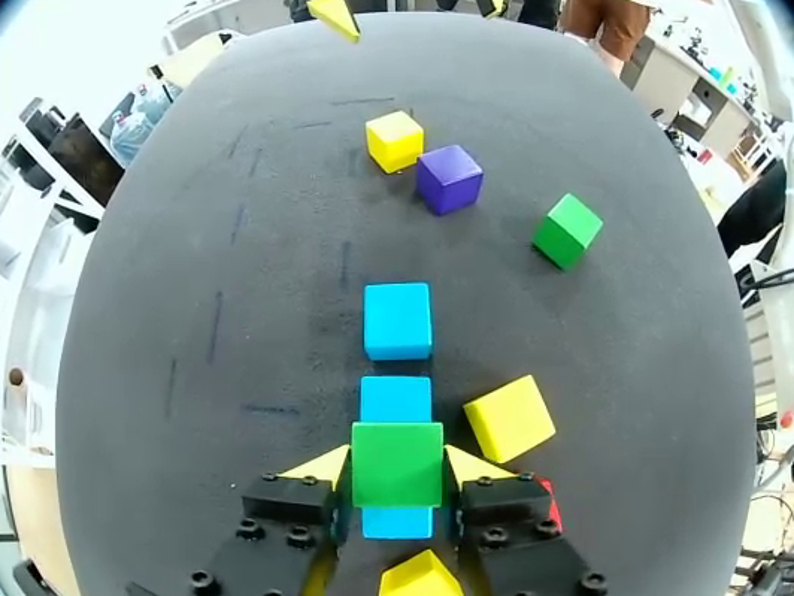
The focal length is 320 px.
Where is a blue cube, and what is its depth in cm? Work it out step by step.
Pixel: (397, 335)
Edge pixels: (364, 321), (430, 321)
Size in pixels = 430 - 364 = 66 px
True size ≈ 3.0 cm
Distance from the camera = focal length × true size / size in pixels = 320 × 3.0 / 66 = 14.5 cm
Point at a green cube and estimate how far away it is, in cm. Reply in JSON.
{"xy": [397, 457], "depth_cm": 9.8}
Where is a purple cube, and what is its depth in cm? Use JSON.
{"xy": [449, 175], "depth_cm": 16.7}
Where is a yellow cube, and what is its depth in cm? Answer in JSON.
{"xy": [509, 420], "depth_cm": 12.8}
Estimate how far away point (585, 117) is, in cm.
23.2
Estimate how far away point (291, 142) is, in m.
0.22
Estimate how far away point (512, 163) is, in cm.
20.8
